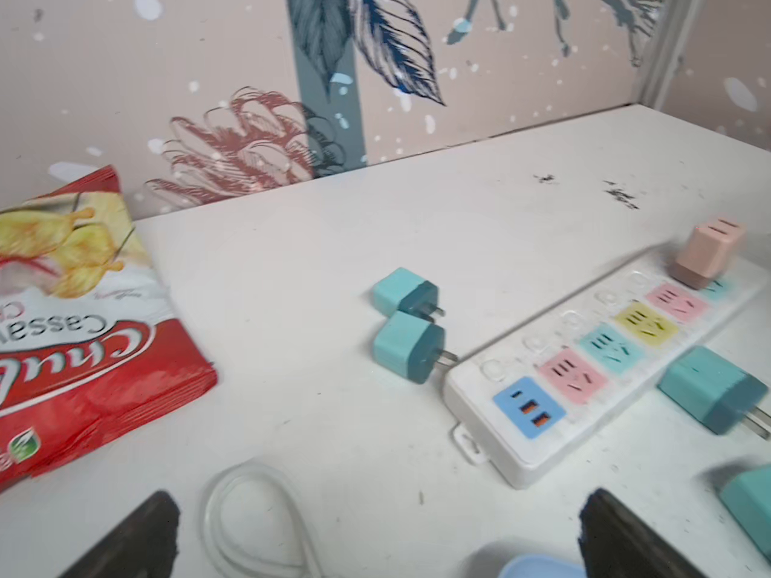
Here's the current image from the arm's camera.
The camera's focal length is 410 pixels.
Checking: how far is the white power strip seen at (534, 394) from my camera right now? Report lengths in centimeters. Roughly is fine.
The camera is 27 cm from the white power strip seen at (534, 394).
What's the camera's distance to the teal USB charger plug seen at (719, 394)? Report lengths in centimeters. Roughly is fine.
27 cm.
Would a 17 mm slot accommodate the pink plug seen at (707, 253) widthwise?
Nope
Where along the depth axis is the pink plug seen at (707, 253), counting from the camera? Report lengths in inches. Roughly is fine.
13 in.
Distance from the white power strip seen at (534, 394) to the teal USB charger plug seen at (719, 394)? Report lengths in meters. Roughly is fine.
I get 0.12 m.
